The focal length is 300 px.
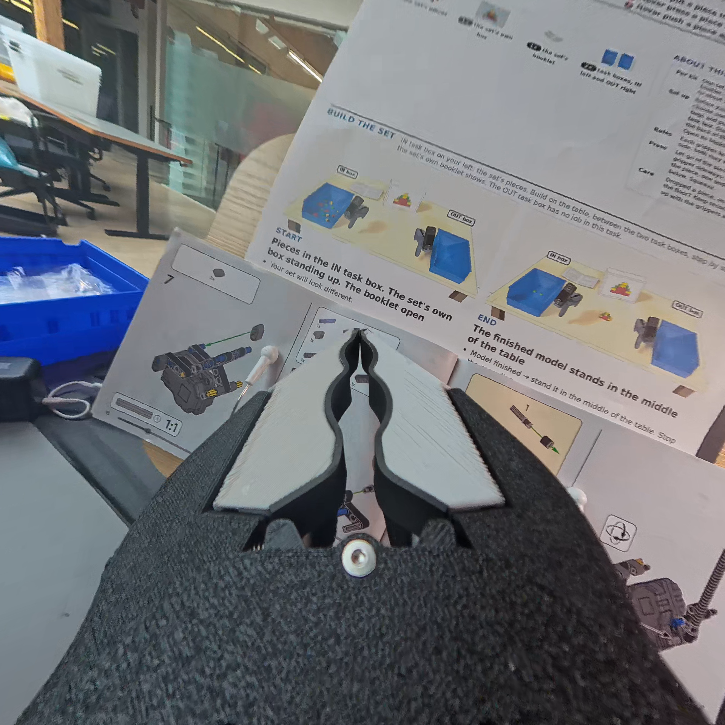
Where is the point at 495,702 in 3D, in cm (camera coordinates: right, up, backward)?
(1.7, -4.2, -3.8)

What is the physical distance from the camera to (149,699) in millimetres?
38

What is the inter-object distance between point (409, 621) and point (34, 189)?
313.8 cm

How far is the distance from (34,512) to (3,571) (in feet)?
0.161

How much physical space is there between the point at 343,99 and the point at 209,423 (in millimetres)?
214

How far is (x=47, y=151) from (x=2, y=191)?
1.802ft

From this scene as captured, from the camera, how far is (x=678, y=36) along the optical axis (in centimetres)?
18.2

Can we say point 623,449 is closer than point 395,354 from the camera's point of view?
No

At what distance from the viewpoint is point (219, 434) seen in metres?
0.080

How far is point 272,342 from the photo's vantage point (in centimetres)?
18.6

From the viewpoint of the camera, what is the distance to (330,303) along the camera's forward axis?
18.3cm

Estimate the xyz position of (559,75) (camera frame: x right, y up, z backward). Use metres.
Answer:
(0.118, 0.172, -0.182)

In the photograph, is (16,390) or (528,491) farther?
(16,390)

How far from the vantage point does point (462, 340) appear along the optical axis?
0.177m

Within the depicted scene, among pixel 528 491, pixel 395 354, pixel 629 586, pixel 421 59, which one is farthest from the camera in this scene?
pixel 421 59

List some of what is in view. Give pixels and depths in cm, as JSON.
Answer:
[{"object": "booklet", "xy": [235, 333], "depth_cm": 18.8}, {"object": "printed sheet", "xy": [490, 196], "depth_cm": 17.8}]

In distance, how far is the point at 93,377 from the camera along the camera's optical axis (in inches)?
16.56

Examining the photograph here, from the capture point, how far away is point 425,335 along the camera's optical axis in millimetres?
181
